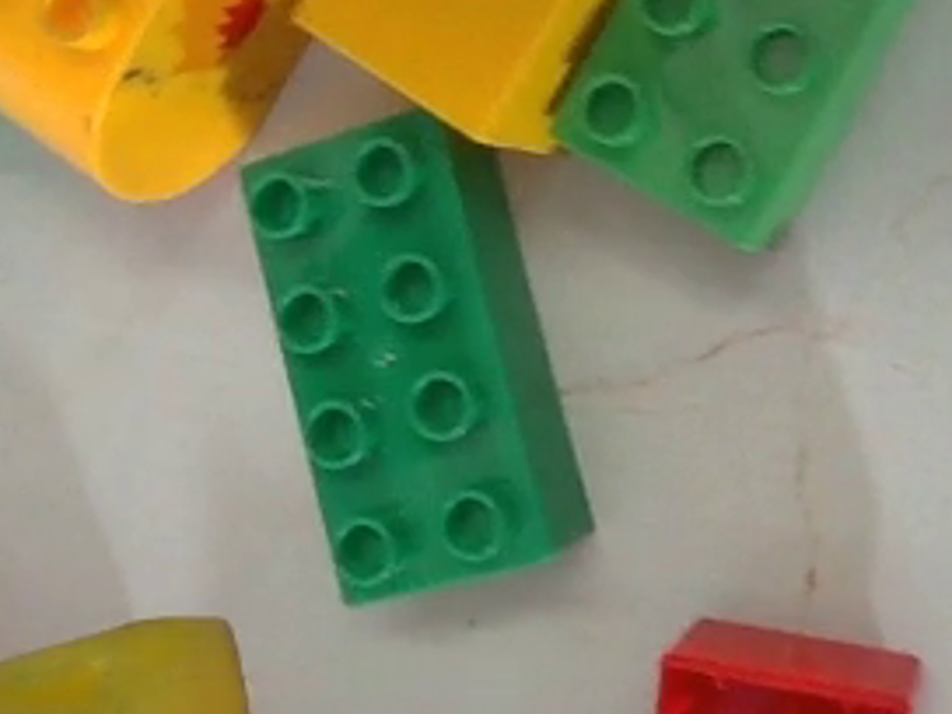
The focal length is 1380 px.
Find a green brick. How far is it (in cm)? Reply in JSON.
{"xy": [435, 442], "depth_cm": 18.3}
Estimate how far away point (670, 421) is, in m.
0.197
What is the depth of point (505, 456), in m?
0.182
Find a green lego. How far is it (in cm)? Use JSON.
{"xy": [726, 75], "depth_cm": 17.5}
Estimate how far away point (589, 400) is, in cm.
20.0
